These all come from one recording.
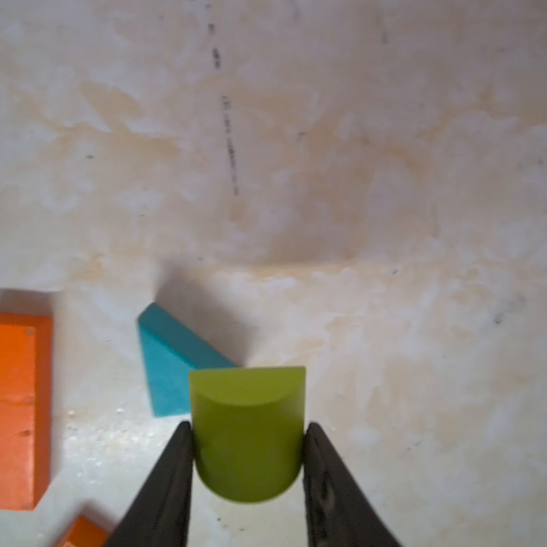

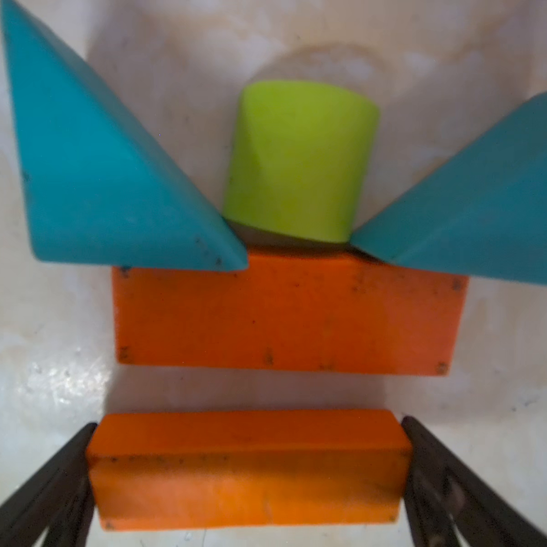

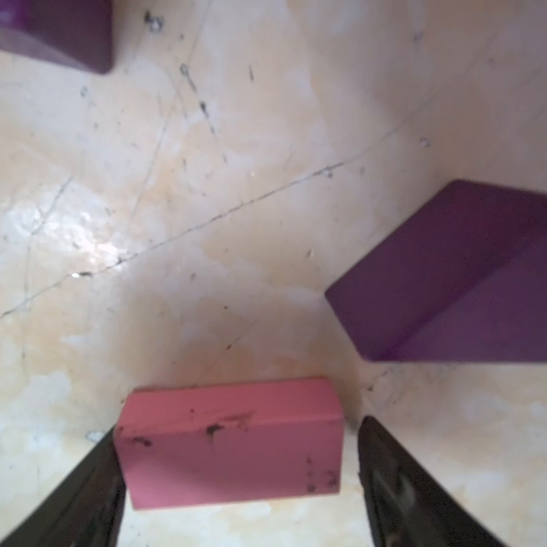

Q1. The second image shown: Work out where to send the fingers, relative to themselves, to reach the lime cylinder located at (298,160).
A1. The lime cylinder located at (298,160) is 0.5 inches to the right, 3.1 inches up and 0.4 inches forward.

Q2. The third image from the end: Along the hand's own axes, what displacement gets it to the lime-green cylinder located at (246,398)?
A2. The move is 0.1 inches to the right, 0.8 inches up and 0.0 inches back.

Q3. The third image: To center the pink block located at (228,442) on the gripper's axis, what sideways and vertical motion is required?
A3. The move is 0.1 inches to the left and 0.7 inches up.

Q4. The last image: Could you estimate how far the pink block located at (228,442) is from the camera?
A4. Roughly 3.0 inches.

